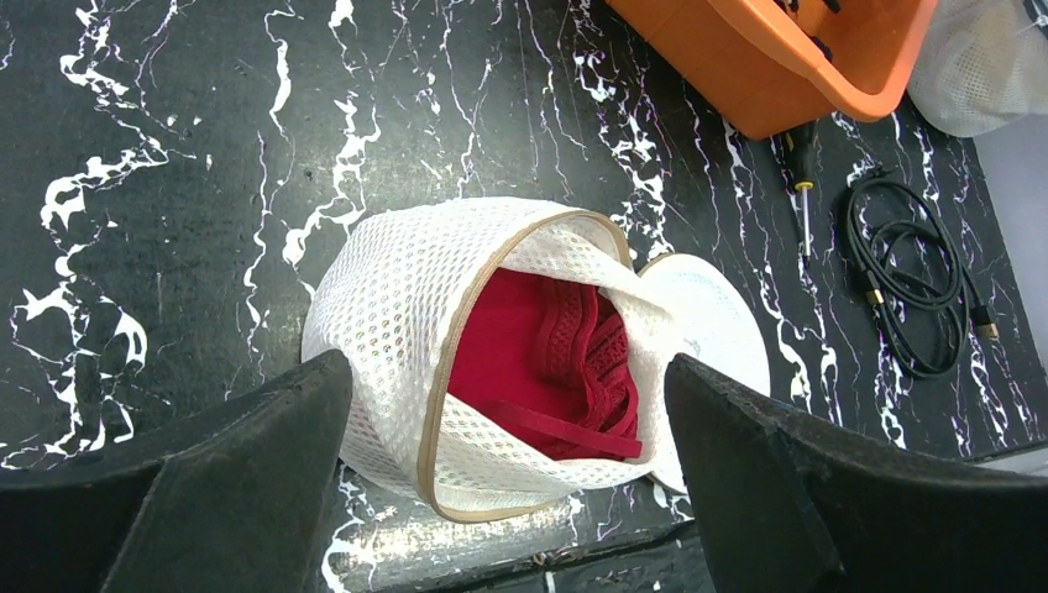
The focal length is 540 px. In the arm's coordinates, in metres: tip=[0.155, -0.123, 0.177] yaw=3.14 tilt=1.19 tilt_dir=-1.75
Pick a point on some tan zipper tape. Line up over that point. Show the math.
Tan zipper tape: pixel (441, 373)
Spot straight below the gripper: (389, 407)
Gap right in the picture: about -0.013 m (measured in the arm's xy plane; from this camera angle, the point appears right of the landing spot)
Gap up in the picture: about -0.001 m
Picture right, in the arm's axes = (cos(yaw), sin(yaw)) = (cos(3.14), sin(3.14)) = (-1.000, 0.002)
Picture up, in the arm's axes = (-sin(yaw), cos(yaw)) = (-0.002, -1.000)
Move = gap right * picture right + gap up * picture up = -0.013 * (-1.000, 0.002) + (-0.001) * (-0.002, -1.000) = (0.013, 0.001) m
New position = tip + move = (0.155, -0.123) + (0.013, 0.001) = (0.168, -0.122) m
Length of the move = sqrt(0.013^2 + 0.001^2) = 0.013 m
Already lined up (within 0.02 m)? 0.013 < 0.02, so yes
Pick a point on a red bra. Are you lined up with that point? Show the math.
Red bra: pixel (540, 370)
Spot straight below the gripper: (389, 407)
Gap right in the picture: about 0.065 m
Gap up in the picture: about 0.017 m
Picture right, in the arm's axes = (cos(yaw), sin(yaw)) = (cos(3.14), sin(3.14)) = (-1.000, 0.002)
Picture up, in the arm's axes = (-sin(yaw), cos(yaw)) = (-0.002, -1.000)
Move = gap right * picture right + gap up * picture up = 0.065 * (-1.000, 0.002) + 0.017 * (-0.002, -1.000) = (-0.065, -0.017) m
New position = tip + move = (0.155, -0.123) + (-0.065, -0.017) = (0.090, -0.140) m
Length of the move = sqrt((-0.065)^2 + (-0.017)^2) = 0.067 m
Lined up (within 0.02 m)? 0.067 >= 0.02, so no
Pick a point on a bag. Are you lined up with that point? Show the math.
Bag: pixel (424, 253)
Spot straight below the gripper: (389, 407)
Gap right in the picture: about -0.015 m (measured in the arm's xy plane; from this camera angle, the point appears right of the landing spot)
Gap up in the picture: about 0.045 m
Picture right, in the arm's axes = (cos(yaw), sin(yaw)) = (cos(3.14), sin(3.14)) = (-1.000, 0.002)
Picture up, in the arm's axes = (-sin(yaw), cos(yaw)) = (-0.002, -1.000)
Move = gap right * picture right + gap up * picture up = -0.015 * (-1.000, 0.002) + 0.045 * (-0.002, -1.000) = (0.015, -0.045) m
New position = tip + move = (0.155, -0.123) + (0.015, -0.045) = (0.170, -0.168) m
Length of the move = sqrt(0.015^2 + (-0.045)^2) = 0.047 m
Lined up (within 0.02 m)? 0.047 >= 0.02, so no
